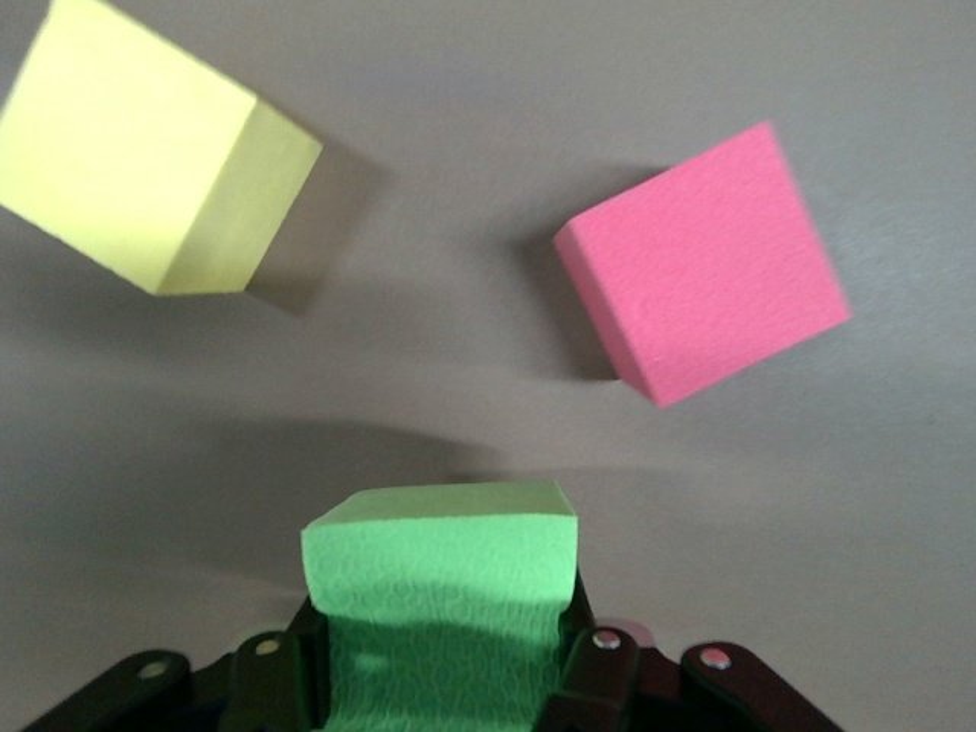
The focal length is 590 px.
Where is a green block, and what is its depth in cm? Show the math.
Pixel: (443, 583)
Opposite edges: (316, 606), (565, 606)
Size in the image = 565 − 316 = 249 px
Real size ≈ 5.5 cm
Depth = focal length × real size ÷ size in the image = 590 × 5.5 ÷ 249 = 13.0 cm
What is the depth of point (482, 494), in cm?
15.0
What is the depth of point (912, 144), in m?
0.21
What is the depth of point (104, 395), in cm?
23.4
